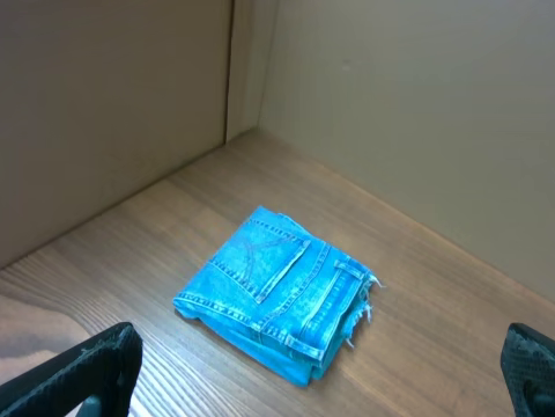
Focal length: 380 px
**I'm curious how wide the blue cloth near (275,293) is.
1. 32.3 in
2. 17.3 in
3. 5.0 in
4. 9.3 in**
4

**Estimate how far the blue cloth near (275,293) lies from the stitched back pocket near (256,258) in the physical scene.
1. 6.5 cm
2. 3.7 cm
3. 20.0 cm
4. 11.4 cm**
1

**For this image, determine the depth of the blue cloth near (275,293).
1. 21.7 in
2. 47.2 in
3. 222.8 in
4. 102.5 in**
1

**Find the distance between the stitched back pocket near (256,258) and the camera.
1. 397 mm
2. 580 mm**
2

